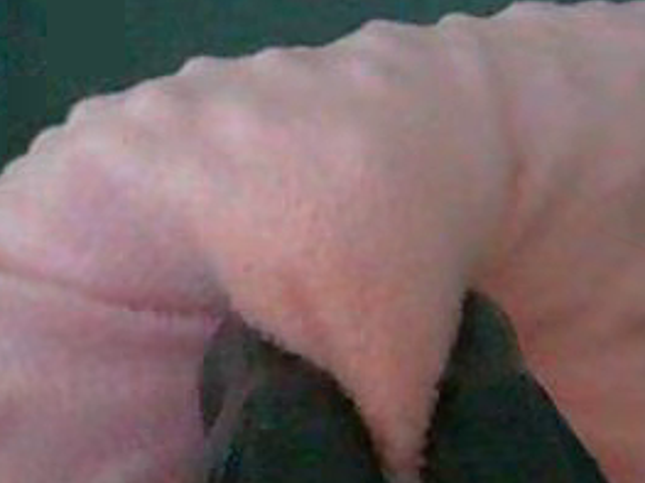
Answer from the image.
How much farther the point at 611,197 is than the point at 391,212 from the camera: 4.3 cm.
Along the camera's viewing axis, the fabric @ 405,273 is 7.9 cm out.
Out of the point at 42,471 and the point at 567,94, closest to the camera is the point at 42,471.
The estimated depth of the point at 494,47 from the camera is 13.5 cm.
Going straight from the point at 324,368 to the fabric @ 405,273 covers 1.0 cm.
The point at 526,462 is at a depth of 6.8 cm.
